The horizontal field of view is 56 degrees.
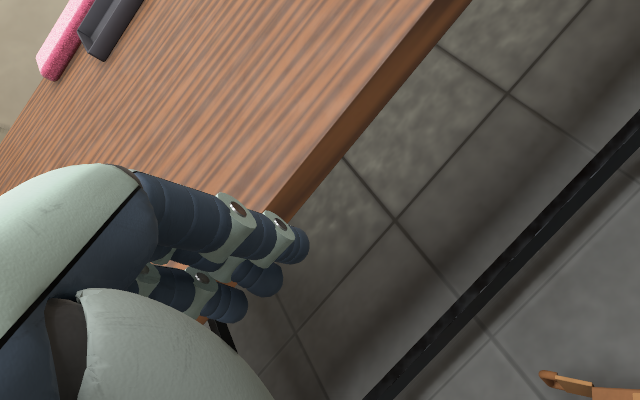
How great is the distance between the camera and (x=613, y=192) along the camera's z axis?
1.406 metres

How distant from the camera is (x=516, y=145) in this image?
1.644m

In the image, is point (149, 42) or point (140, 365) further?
point (149, 42)

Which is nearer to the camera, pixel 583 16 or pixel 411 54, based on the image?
pixel 411 54

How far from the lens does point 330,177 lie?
2143 mm

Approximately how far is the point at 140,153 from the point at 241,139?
345 millimetres

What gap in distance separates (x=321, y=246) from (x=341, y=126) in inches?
49.42

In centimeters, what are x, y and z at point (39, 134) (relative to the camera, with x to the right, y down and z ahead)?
(-82.4, -19.2, 175.9)

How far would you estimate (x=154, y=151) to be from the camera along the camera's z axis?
116.2 cm

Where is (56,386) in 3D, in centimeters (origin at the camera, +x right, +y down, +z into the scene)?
(-3.1, 2.2, 7.0)

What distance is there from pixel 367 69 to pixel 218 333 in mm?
1282

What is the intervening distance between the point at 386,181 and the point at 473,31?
0.556 metres

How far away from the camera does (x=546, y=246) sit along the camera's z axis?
4.828 feet

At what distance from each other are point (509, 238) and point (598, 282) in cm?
25.7

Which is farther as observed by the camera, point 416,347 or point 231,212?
point 416,347

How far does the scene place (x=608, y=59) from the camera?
1.548m

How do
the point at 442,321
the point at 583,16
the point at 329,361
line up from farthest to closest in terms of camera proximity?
the point at 329,361
the point at 583,16
the point at 442,321

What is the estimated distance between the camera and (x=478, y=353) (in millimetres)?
1489

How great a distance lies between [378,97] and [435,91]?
3.906ft

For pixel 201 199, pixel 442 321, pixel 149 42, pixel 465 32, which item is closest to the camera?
pixel 201 199

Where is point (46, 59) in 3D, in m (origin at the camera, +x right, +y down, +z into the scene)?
(-0.819, -0.421, 1.793)

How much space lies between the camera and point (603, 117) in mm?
1496

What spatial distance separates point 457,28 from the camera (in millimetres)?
1980
